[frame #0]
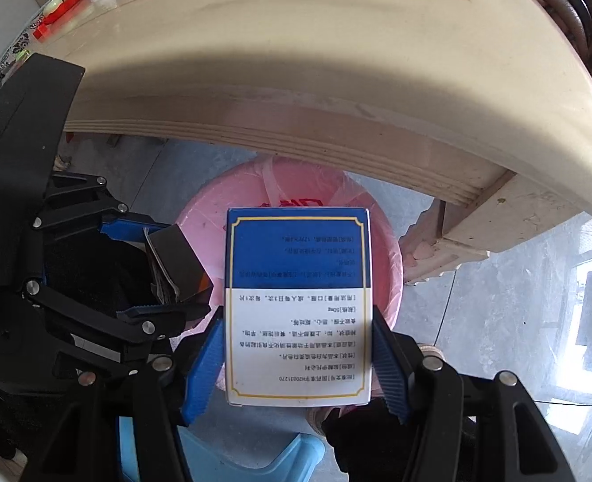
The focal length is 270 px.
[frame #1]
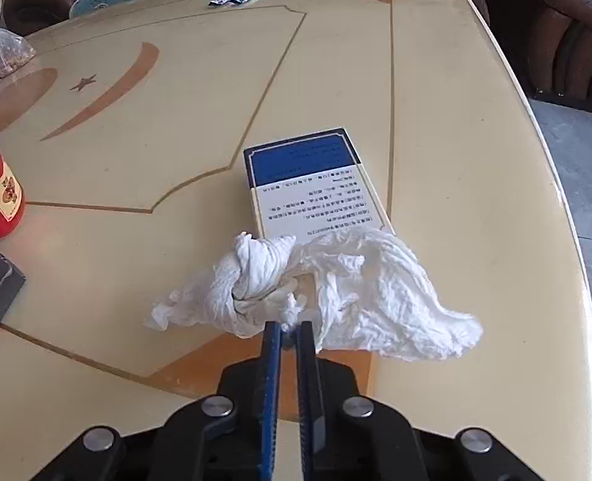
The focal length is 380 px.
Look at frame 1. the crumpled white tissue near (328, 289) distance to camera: 5 in
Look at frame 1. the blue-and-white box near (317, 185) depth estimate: 7 in
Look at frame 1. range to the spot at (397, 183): 8 in
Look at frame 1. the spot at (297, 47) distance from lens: 13 in
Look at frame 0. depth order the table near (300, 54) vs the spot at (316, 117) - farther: the spot at (316, 117)
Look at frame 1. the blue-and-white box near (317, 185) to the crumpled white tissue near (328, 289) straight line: 3 in
